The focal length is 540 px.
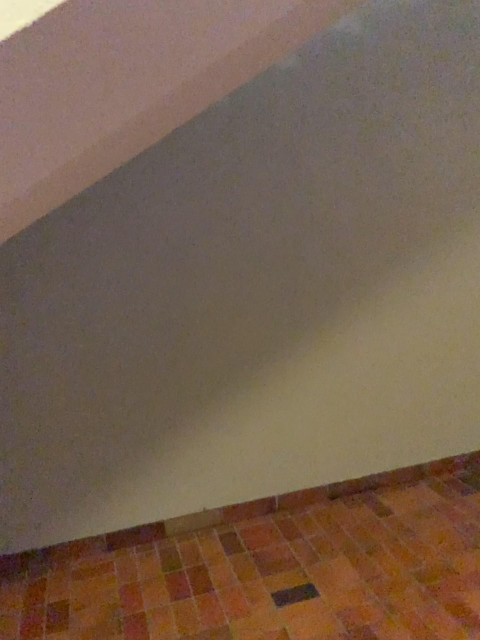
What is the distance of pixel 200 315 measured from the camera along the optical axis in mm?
2643

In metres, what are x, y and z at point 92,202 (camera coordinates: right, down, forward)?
(-0.66, -0.50, 2.42)

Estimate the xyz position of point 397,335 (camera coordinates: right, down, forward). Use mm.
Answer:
(879, 122, 2969)

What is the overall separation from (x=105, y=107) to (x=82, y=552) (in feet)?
7.62

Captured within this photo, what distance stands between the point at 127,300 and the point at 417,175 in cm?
166

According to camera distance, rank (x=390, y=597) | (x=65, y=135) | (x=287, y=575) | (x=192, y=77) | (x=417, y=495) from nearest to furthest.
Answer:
(x=65, y=135), (x=192, y=77), (x=390, y=597), (x=287, y=575), (x=417, y=495)

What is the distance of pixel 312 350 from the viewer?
2.85 m

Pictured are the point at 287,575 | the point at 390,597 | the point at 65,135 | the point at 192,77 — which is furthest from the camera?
the point at 287,575

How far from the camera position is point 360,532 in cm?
266

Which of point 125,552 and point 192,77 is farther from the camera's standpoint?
point 125,552

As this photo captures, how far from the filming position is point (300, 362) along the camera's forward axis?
2.84 meters

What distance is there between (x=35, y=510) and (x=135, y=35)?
2.34m

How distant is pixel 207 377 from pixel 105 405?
20.4 inches

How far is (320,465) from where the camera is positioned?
2.97 m

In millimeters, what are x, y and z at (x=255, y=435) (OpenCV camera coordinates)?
(85, 647, 2838)

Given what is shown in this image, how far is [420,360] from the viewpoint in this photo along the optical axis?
3031mm

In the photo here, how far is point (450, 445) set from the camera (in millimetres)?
3201

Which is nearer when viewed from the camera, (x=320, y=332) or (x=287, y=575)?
(x=287, y=575)

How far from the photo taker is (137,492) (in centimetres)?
271

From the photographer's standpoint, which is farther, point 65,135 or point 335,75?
point 335,75

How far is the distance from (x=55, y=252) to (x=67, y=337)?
39 cm

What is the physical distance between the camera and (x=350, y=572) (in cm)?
238

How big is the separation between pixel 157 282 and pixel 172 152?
0.61 meters
